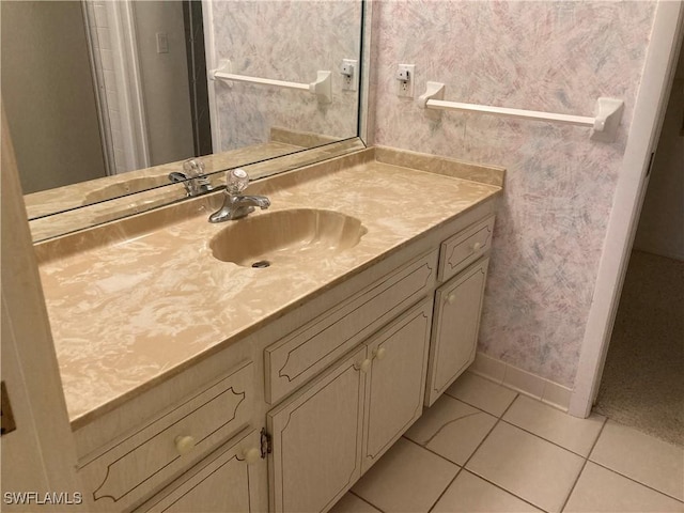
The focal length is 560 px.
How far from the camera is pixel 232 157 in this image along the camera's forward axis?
1744 mm

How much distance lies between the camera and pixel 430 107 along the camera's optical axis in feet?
6.32

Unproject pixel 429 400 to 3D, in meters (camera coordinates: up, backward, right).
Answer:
(-0.49, -1.91, 0.30)

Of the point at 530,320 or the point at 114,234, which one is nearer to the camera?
the point at 114,234

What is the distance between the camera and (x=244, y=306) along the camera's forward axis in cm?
111

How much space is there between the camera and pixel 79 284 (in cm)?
119

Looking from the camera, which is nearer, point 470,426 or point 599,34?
point 599,34

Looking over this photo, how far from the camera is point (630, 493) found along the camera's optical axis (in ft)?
5.70

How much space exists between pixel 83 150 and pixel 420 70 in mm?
1175

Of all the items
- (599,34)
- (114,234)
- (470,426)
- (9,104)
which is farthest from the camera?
(470,426)

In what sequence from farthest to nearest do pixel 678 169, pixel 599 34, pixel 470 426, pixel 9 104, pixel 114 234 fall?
1. pixel 678 169
2. pixel 470 426
3. pixel 599 34
4. pixel 114 234
5. pixel 9 104

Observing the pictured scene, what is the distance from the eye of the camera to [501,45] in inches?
71.0

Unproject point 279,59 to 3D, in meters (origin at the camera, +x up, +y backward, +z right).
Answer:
(0.66, -1.88, -0.21)

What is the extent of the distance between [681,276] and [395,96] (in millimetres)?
2220

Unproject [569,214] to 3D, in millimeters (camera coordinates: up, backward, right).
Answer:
(140, -1852, 752)

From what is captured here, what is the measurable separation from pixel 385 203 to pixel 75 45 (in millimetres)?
938

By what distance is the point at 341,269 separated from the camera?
4.18 ft

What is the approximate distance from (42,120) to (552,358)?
5.85 feet

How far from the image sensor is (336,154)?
2.07m

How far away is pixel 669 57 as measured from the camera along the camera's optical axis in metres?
1.55

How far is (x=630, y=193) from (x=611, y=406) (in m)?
0.86

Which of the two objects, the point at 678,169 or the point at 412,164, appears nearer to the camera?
the point at 412,164

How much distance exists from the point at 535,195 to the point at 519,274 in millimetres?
301
